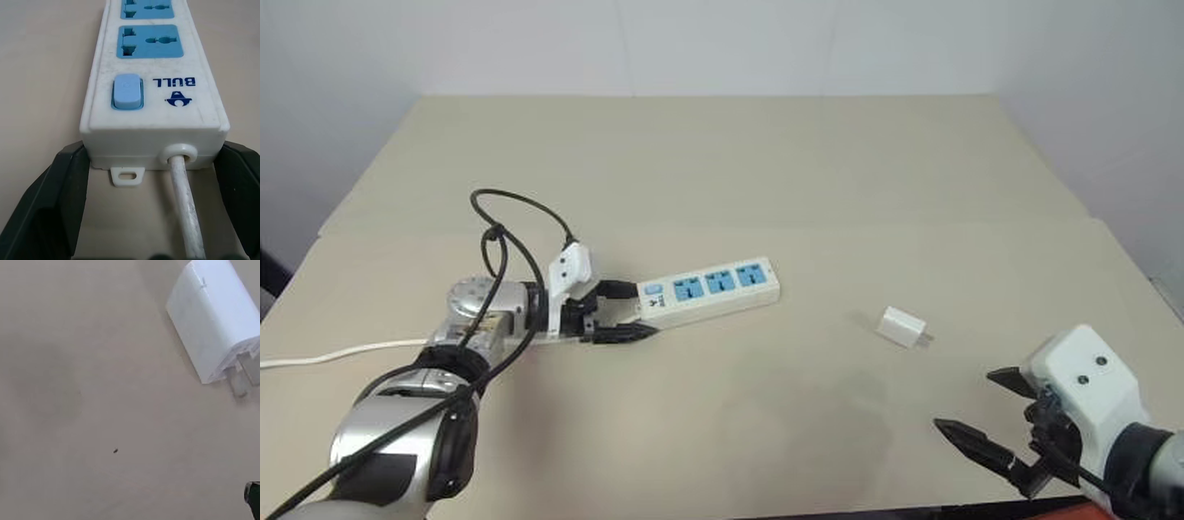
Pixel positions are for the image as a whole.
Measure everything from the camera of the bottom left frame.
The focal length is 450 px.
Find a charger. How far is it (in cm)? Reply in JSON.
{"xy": [217, 317], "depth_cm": 17.4}
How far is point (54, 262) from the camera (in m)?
0.21
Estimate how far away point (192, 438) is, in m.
0.19
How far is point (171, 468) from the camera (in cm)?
18.3
